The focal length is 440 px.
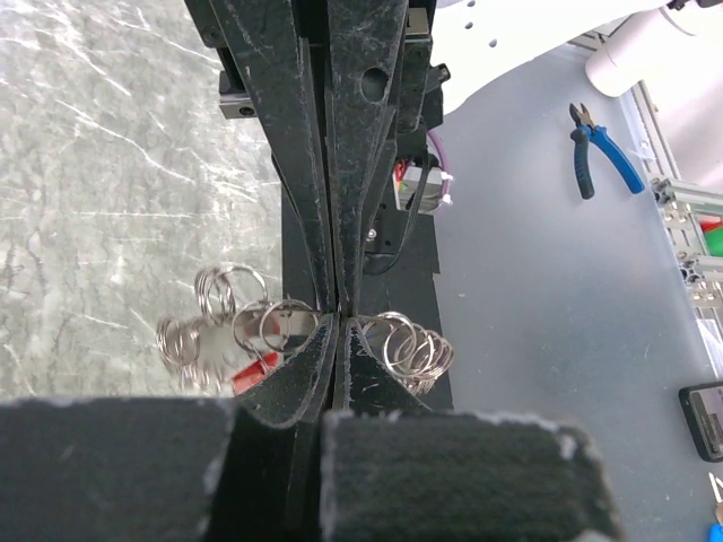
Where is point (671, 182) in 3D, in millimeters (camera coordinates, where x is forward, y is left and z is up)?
(617, -440, 129)

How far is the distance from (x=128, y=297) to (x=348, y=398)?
1.031 feet

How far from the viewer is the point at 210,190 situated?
0.396m

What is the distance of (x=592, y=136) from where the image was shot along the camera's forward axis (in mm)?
601

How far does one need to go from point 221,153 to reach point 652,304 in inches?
21.06

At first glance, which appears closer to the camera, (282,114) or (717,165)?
(282,114)

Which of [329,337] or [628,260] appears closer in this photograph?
[329,337]

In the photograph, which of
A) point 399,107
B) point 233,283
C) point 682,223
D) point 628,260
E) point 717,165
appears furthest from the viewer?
point 717,165

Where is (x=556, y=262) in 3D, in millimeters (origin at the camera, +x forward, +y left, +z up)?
(512, -228, 13)

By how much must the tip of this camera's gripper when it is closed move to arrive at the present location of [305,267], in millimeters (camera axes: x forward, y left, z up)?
(254, 44, 24)

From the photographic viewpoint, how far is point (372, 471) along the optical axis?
31 millimetres

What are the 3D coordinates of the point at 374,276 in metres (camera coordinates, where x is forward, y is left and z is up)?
(0.418, -0.014, -0.002)

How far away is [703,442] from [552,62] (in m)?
0.540

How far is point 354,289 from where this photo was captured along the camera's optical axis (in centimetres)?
14.7

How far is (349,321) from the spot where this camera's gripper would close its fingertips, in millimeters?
12

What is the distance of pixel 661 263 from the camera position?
0.583m

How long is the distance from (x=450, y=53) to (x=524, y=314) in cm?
27.4

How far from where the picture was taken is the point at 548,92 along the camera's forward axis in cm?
62.6

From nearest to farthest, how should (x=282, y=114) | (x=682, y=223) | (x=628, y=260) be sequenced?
(x=282, y=114)
(x=628, y=260)
(x=682, y=223)

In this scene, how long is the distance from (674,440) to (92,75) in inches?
27.46

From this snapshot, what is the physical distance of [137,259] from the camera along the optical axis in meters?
0.353

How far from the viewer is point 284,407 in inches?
2.99

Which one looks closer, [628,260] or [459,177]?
[459,177]

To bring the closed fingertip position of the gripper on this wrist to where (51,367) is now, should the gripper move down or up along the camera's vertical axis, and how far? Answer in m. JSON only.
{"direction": "down", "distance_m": 0.048}

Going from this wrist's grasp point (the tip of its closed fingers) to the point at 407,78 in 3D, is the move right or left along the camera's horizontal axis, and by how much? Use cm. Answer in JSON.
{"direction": "right", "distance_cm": 2.2}

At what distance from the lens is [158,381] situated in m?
0.328
